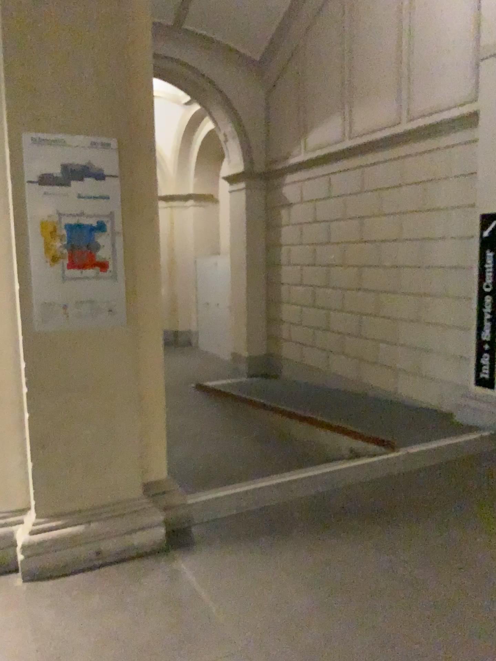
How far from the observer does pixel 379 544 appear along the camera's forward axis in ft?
9.51

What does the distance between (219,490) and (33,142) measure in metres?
2.17

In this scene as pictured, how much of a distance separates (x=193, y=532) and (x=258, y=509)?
448 millimetres

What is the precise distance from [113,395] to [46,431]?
36 centimetres

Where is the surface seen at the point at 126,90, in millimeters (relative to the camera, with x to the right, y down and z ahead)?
(-616, -1198, 2797)

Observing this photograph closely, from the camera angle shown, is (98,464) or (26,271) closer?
(26,271)

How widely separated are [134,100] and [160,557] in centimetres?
233

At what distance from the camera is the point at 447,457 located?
13.2 feet

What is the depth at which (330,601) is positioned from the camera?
2.44 m

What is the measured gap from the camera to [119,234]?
2770 mm

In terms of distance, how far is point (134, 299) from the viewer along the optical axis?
2.93 m

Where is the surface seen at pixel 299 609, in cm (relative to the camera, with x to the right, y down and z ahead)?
(22, 121, 239)

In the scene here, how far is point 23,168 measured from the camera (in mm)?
2496

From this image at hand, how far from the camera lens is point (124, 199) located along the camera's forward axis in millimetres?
2830

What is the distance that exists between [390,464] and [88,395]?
221cm

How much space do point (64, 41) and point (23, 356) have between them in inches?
57.0

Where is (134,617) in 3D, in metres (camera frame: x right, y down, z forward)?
(-0.49, 1.23, 2.36)

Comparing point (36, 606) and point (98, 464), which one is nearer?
point (36, 606)

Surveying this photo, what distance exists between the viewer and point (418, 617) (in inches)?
91.9

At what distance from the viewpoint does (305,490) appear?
3.54 meters
